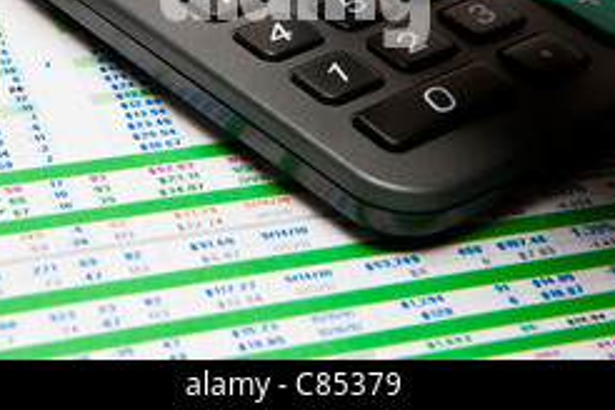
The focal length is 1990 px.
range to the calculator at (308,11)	38.6 cm
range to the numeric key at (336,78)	36.6 cm
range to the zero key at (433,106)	36.2 cm
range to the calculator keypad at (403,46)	37.7 cm
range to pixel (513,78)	37.4 cm
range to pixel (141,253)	35.2 cm
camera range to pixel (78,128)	38.2 cm
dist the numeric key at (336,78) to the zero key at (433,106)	1.9 cm
